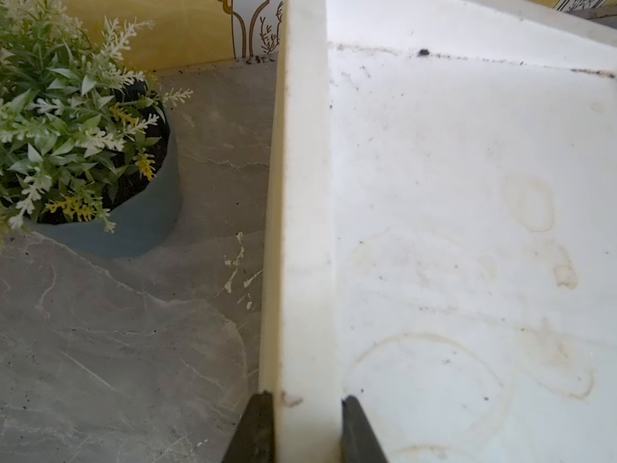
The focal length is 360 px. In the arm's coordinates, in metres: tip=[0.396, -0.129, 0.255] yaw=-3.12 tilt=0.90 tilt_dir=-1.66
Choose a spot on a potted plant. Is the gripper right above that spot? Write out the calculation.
Potted plant: at (31, 123)
Where the gripper would land: (298, 416)
Gap right in the picture ≈ -0.131 m
Gap up in the picture ≈ 0.123 m
Picture right, in the arm's axes = (cos(yaw), sin(yaw)) = (cos(-3.12), sin(-3.12)) = (-1.000, -0.022)
Picture up, in the arm's axes = (-sin(yaw), cos(yaw)) = (0.022, -1.000)
Move = gap right * picture right + gap up * picture up = -0.131 * (-1.000, -0.022) + 0.123 * (0.022, -1.000) = (0.134, -0.120) m
Goal = tip + move = (0.396, -0.129) + (0.134, -0.120) = (0.530, -0.249) m
Length of the move = sqrt(0.134^2 + (-0.120)^2) = 0.180 m
Lined up (within 0.02 m)? 0.180 >= 0.02, so no
